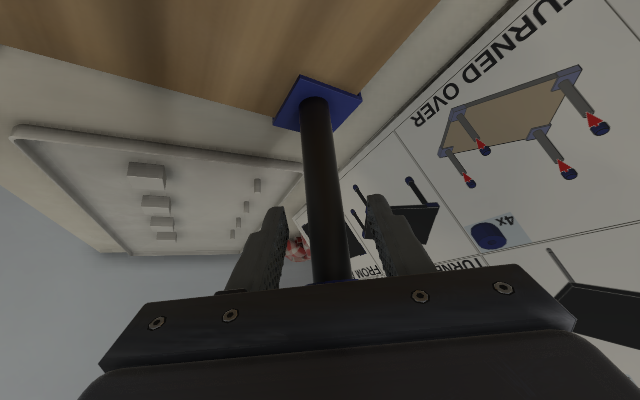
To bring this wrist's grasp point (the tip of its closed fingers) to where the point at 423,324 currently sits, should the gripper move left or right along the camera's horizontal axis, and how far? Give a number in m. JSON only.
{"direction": "right", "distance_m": 0.020}

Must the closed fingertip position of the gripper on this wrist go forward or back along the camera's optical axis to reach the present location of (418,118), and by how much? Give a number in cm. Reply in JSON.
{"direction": "forward", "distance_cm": 5.0}

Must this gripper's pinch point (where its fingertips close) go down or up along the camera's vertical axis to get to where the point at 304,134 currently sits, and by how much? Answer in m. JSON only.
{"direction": "up", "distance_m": 0.052}

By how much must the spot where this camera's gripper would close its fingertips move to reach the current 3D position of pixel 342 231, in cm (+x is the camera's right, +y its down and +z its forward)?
(0.8, 0.9, -1.9)

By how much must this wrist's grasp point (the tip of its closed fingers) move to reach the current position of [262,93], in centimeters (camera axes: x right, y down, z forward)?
(-4.3, -8.0, 1.0)

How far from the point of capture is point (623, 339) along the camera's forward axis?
0.560 ft

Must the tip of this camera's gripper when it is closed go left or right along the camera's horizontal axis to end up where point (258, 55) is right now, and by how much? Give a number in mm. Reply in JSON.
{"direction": "left", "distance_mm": 39}

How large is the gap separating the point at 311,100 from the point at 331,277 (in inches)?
4.51

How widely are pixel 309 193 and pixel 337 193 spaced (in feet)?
0.054

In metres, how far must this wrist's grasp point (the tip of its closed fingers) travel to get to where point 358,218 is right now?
0.168

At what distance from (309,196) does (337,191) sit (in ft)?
0.055

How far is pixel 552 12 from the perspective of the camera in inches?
5.33

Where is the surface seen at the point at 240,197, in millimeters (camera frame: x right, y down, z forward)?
(-111, -3, 361)

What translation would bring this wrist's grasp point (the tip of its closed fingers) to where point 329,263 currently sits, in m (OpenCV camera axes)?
(0.001, 0.024, -0.029)

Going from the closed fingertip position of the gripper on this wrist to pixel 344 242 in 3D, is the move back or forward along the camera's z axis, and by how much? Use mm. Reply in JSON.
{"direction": "back", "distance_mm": 21}

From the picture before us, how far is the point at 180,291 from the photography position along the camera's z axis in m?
0.621

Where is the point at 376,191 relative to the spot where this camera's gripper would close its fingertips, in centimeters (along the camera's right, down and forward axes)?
(5.7, -1.8, 11.9)

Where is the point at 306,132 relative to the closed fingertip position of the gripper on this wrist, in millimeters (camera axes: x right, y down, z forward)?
(-13, -53, 3)

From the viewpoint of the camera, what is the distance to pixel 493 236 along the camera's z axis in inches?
8.15

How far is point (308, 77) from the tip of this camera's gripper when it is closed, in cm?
8.7
